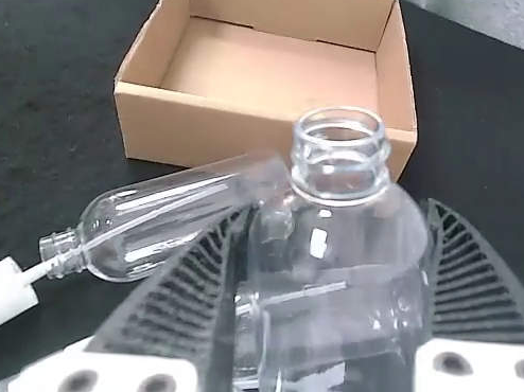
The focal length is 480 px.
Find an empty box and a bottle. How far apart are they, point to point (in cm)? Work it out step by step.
Empty box: pixel (274, 65), depth ≈ 33.6 cm
Bottle: pixel (342, 235), depth ≈ 10.4 cm
Difference across the image ≈ 7.9 cm
Depth difference = 33.6 - 10.4 = 23.2 cm
Distance = sqrt(difference across the image^2 + depth difference^2) = sqrt(7.9^2 + 23.2^2) = 24.5 cm
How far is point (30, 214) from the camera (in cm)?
23.3
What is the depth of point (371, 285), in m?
0.10
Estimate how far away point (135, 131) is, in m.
0.25
